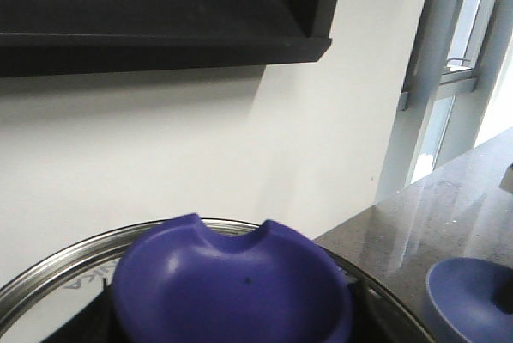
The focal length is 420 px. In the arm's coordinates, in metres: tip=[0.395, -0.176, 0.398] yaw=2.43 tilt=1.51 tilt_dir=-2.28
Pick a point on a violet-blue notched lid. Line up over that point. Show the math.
Violet-blue notched lid: pixel (243, 315)
Going straight down, the gripper lands at: (237, 309)
Error right in the picture: about 0.000 m
Error up in the picture: about -0.005 m
Picture right, in the arm's axes = (cos(yaw), sin(yaw)) = (cos(2.43), sin(2.43)) = (-0.757, 0.653)
Picture up, in the arm's axes = (-sin(yaw), cos(yaw)) = (-0.653, -0.757)
Move = error right * picture right + error up * picture up = 0.000 * (-0.757, 0.653) + (-0.005) * (-0.653, -0.757) = (0.003, 0.004) m
New position = tip + move = (0.395, -0.176) + (0.003, 0.004) = (0.398, -0.172) m
Distance to move = sqrt(0.003^2 + 0.004^2) = 0.005 m
Lined up already (within 0.02 m)? 0.005 < 0.02, so yes
